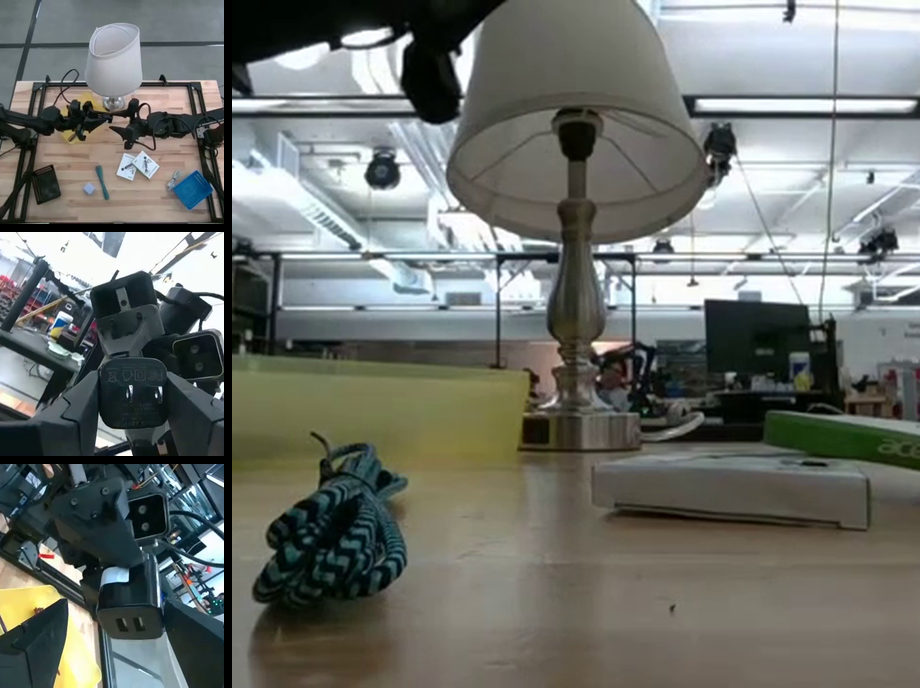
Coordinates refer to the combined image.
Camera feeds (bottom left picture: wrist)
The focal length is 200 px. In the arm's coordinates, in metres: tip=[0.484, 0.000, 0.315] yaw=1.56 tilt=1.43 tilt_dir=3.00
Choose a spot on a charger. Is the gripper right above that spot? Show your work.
Charger: at (130, 613)
Spot straight below the gripper: (120, 609)
Offset right in the image ≈ -0.002 m
Offset up in the image ≈ -0.011 m
Image right, in the arm's axes = (cos(yaw), sin(yaw)) = (cos(1.56), sin(1.56)) = (0.011, 1.000)
Image up, in the arm's axes = (-sin(yaw), cos(yaw)) = (-1.000, 0.011)
Move = offset right * image right + offset up * image up = -0.002 * (0.011, 1.000) + (-0.011) * (-1.000, 0.011) = (0.011, -0.002) m
Goal = tip + move = (0.484, 0.000) + (0.011, -0.002) = (0.495, -0.002) m
Length of the move = sqrt(0.011^2 + (-0.002)^2) = 0.011 m
Lined up (within 0.02 m)? 0.011 < 0.02, so yes
